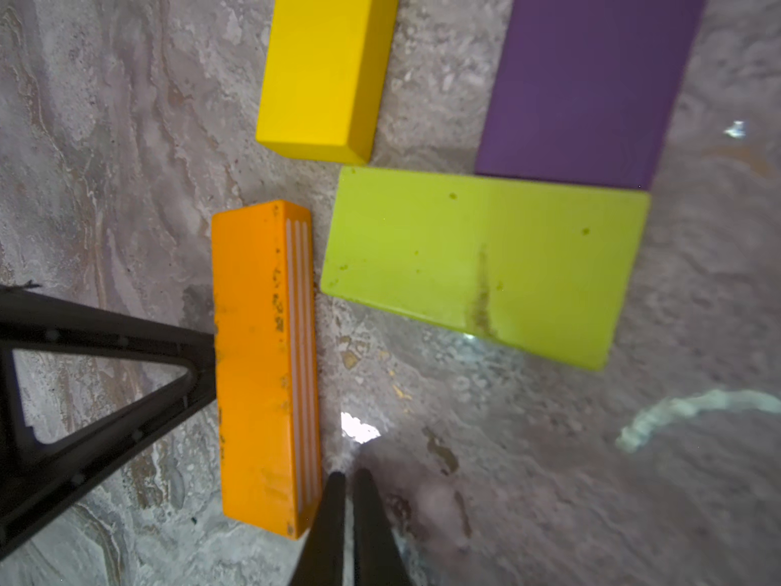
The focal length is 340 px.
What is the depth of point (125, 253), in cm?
15.0
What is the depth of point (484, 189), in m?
0.068
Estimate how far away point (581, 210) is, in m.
0.060
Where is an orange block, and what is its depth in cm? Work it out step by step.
Position in the image: (261, 367)
Edges: (216, 373), (317, 368)
Span in the image = sqrt((317 - 216)^2 + (373 - 368)^2) = 101 px
Actual span ≈ 3.1 cm
Distance from the camera = focal length * actual span / span in the image = 340 * 3.1 / 101 = 10.4 cm
